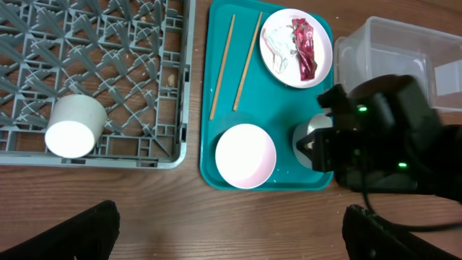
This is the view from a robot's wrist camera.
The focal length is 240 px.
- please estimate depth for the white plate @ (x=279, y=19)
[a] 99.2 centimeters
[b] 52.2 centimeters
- [b] 52.2 centimeters
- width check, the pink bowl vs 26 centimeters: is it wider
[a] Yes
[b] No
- [b] No
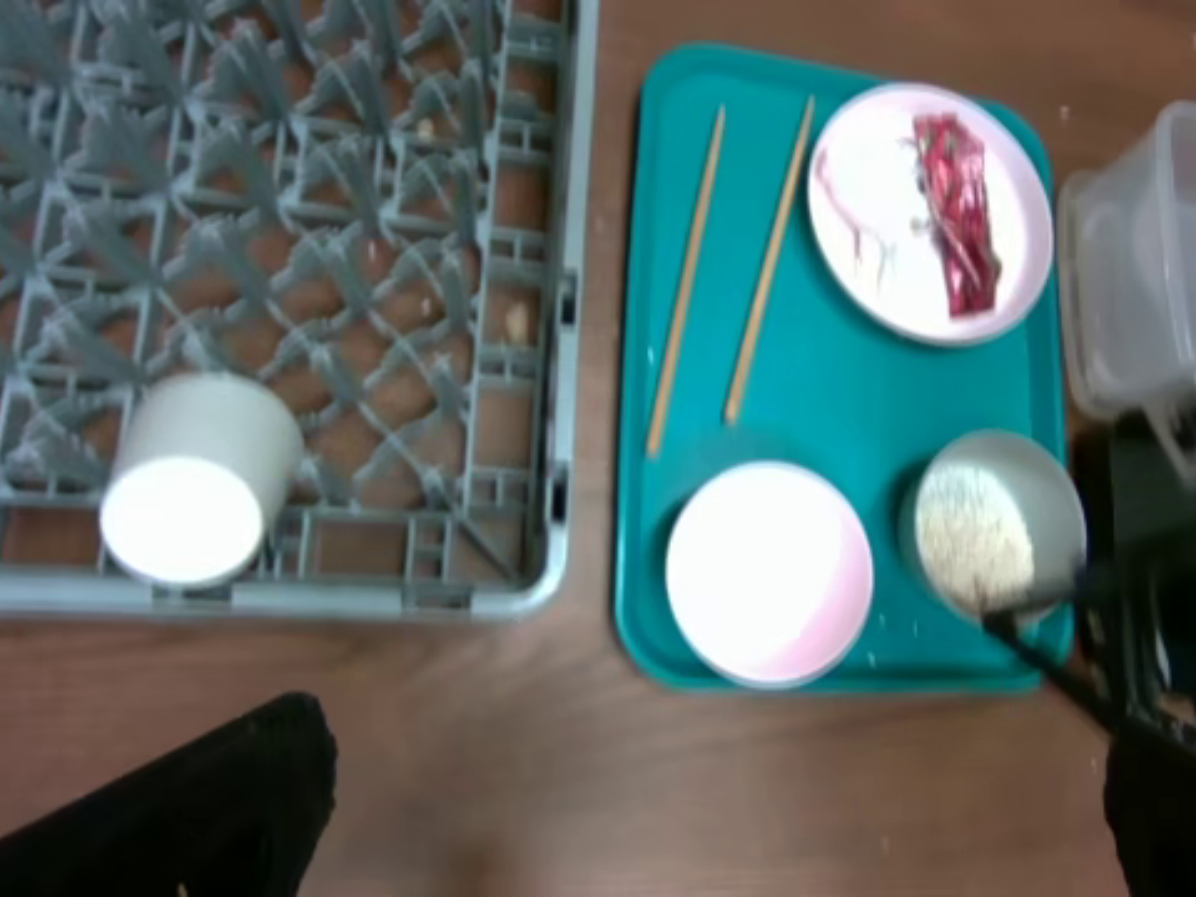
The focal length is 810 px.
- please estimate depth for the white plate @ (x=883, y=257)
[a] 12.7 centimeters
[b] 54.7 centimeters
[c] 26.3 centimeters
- [b] 54.7 centimeters
